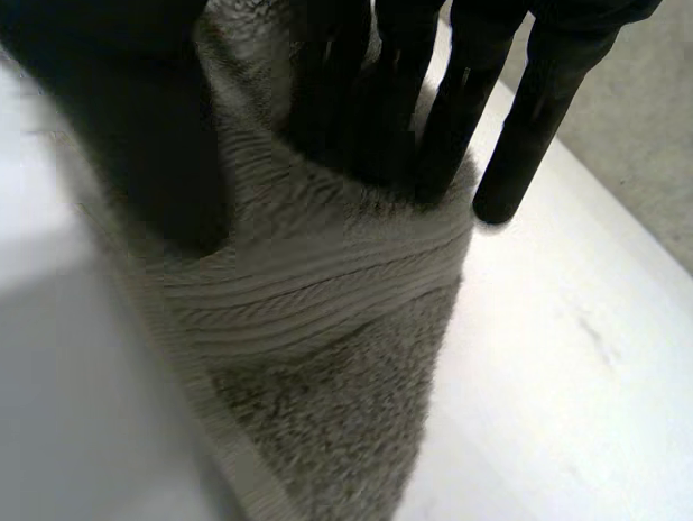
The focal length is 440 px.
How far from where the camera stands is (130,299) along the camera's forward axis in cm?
12.3

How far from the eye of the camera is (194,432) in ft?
0.372

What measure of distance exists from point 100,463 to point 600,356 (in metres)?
0.270

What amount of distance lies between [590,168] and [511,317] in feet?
1.502

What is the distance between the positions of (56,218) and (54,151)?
2.6 cm

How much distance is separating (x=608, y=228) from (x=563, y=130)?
194 millimetres

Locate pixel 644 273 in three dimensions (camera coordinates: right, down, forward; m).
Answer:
(0.293, 0.013, 0.437)

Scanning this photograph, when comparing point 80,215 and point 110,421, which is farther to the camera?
point 80,215

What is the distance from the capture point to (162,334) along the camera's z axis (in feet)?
0.407

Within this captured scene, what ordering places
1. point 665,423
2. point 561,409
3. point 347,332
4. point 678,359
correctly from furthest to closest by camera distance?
point 678,359 → point 665,423 → point 561,409 → point 347,332

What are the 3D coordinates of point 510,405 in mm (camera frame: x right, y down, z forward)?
(71, 63, 192)

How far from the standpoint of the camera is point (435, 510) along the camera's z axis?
0.141 meters

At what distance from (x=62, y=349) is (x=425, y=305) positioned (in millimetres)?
138

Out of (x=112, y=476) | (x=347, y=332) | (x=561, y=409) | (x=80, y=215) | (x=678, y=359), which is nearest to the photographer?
(x=112, y=476)

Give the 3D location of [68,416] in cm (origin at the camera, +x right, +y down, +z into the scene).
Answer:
(-6.4, 3.6, 10.0)

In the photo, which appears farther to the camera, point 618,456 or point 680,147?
point 680,147

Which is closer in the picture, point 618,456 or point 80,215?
point 80,215

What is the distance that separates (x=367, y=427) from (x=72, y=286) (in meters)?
0.097

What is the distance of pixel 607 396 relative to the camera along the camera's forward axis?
0.802 feet

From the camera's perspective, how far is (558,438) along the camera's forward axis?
0.652 ft

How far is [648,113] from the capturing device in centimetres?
54.1

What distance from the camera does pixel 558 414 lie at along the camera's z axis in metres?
0.209

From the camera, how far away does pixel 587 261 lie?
1.168 feet
